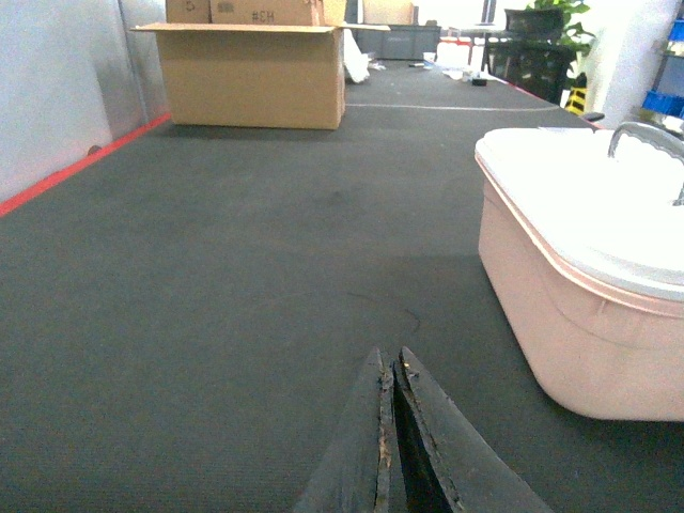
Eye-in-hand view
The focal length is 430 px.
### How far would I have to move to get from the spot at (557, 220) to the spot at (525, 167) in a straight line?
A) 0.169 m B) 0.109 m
B

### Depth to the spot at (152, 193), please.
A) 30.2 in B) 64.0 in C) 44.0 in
A

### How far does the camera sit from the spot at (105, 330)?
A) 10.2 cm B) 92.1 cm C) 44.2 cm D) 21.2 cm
C

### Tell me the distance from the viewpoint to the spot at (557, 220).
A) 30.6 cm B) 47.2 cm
A

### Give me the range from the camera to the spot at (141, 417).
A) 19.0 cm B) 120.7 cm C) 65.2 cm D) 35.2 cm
D

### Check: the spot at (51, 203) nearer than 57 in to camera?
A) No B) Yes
B

